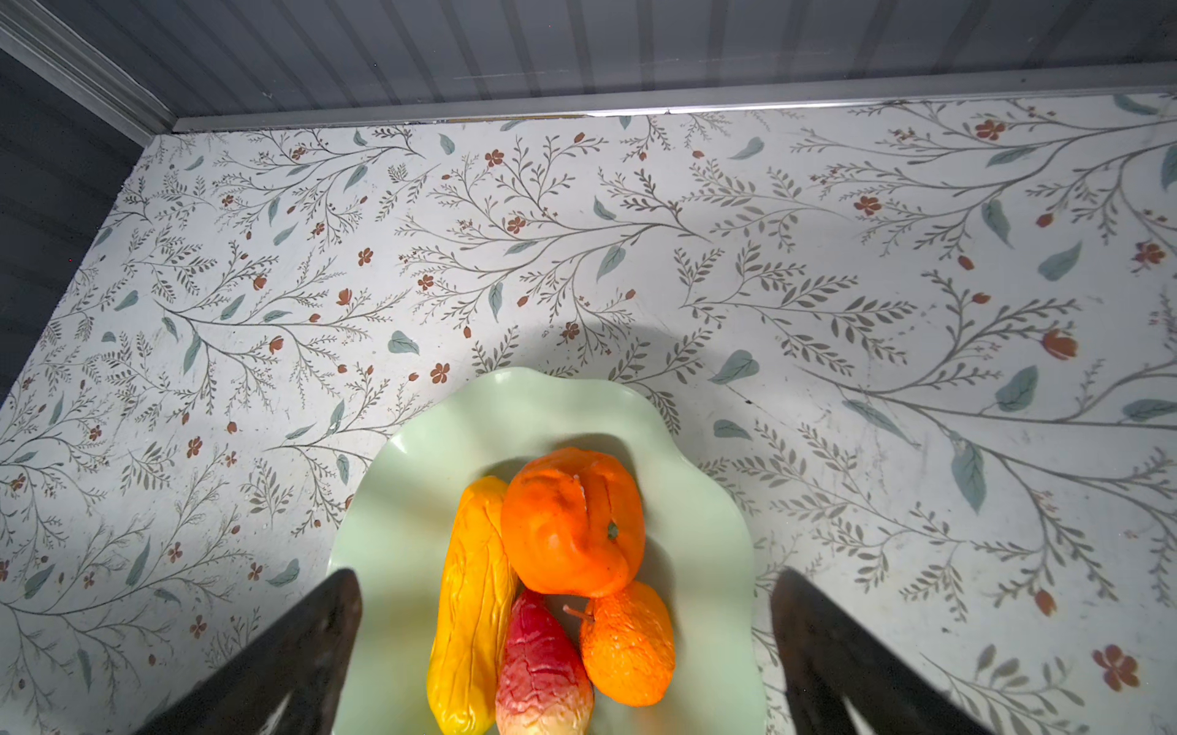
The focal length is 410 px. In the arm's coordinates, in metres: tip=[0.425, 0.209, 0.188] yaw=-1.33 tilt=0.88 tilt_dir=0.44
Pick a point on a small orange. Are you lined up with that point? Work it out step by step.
Small orange: pixel (627, 634)
Spot straight below the gripper: (620, 564)
Gap right in the image ≈ 0.001 m
Gap up in the image ≈ -0.029 m
Image right, in the arm's axes = (cos(yaw), sin(yaw)) = (cos(-1.33), sin(-1.33)) = (0.238, -0.971)
Image up, in the arm's axes = (-sin(yaw), cos(yaw)) = (0.971, 0.238)
Move = gap right × image right + gap up × image up = 0.001 × (0.238, -0.971) + (-0.029) × (0.971, 0.238) = (-0.028, -0.008) m
Goal = tip + move = (0.425, 0.209) + (-0.028, -0.008) = (0.397, 0.201) m
Distance to move = √((-0.028)² + (-0.008)²) = 0.029 m
Lined up (within 0.02 m)? 0.029 ≥ 0.02, so no
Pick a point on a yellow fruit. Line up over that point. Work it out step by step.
Yellow fruit: pixel (480, 583)
Spot straight below the gripper: (620, 564)
Gap right in the image ≈ -0.079 m
Gap up in the image ≈ -0.011 m
Image right, in the arm's axes = (cos(yaw), sin(yaw)) = (cos(-1.33), sin(-1.33)) = (0.238, -0.971)
Image up, in the arm's axes = (-sin(yaw), cos(yaw)) = (0.971, 0.238)
Move = gap right × image right + gap up × image up = -0.079 × (0.238, -0.971) + (-0.011) × (0.971, 0.238) = (-0.029, 0.074) m
Goal = tip + move = (0.425, 0.209) + (-0.029, 0.074) = (0.396, 0.283) m
Distance to move = √((-0.029)² + 0.074²) = 0.079 m
Lined up already (within 0.02 m)? 0.079 ≥ 0.02, so no
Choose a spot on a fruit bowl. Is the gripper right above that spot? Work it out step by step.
Fruit bowl: pixel (521, 414)
Spot straight below the gripper: (620, 564)
Gap right in the image ≈ -0.052 m
Gap up in the image ≈ 0.073 m
Image right, in the arm's axes = (cos(yaw), sin(yaw)) = (cos(-1.33), sin(-1.33)) = (0.238, -0.971)
Image up, in the arm's axes = (-sin(yaw), cos(yaw)) = (0.971, 0.238)
Move = gap right × image right + gap up × image up = -0.052 × (0.238, -0.971) + 0.073 × (0.971, 0.238) = (0.059, 0.068) m
Goal = tip + move = (0.425, 0.209) + (0.059, 0.068) = (0.484, 0.277) m
Distance to move = √(0.059² + 0.068²) = 0.090 m
Lined up (within 0.02 m)? 0.090 ≥ 0.02, so no
